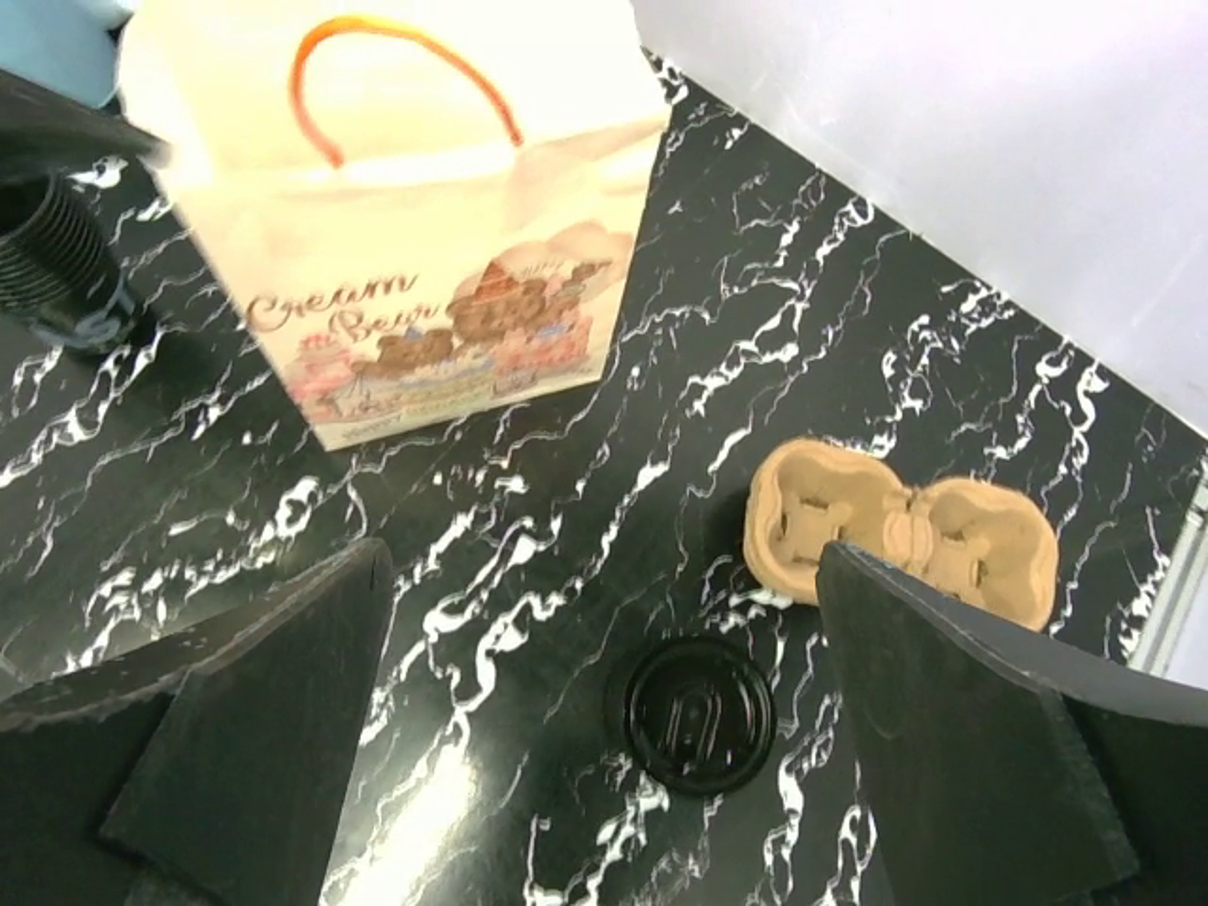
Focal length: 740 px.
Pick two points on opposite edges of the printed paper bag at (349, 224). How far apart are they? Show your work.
True size: about 21.4 cm
Edges: (187, 224), (638, 224)
Size in the image = 638 - 187 = 451 px
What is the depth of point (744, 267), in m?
0.631
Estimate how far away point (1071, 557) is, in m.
0.589
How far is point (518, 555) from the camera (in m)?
0.523
